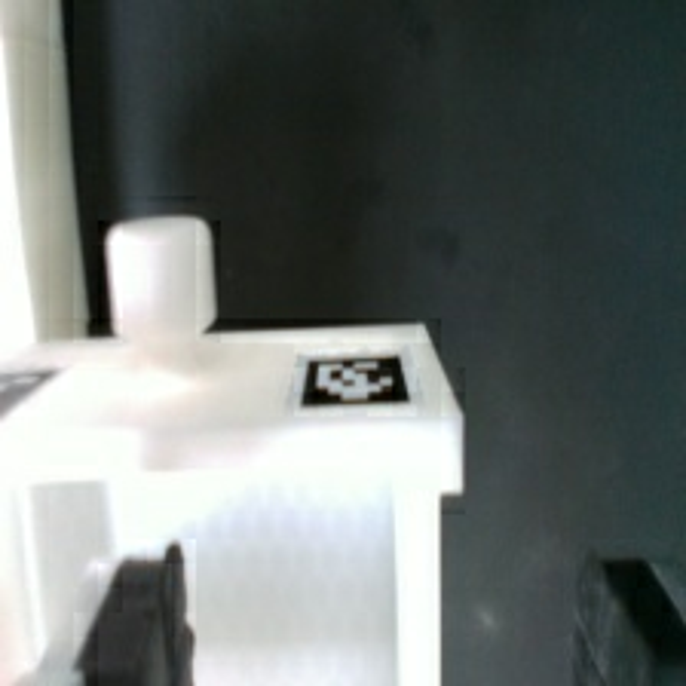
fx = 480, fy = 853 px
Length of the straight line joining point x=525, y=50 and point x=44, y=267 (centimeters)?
15.3

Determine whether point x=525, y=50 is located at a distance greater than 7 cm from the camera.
Yes.

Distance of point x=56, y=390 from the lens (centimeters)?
9.7

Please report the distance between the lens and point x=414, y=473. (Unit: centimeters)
8.0

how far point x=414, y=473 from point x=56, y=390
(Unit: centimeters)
7.1

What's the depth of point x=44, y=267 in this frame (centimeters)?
14.7

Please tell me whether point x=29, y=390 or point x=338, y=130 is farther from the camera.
point x=338, y=130

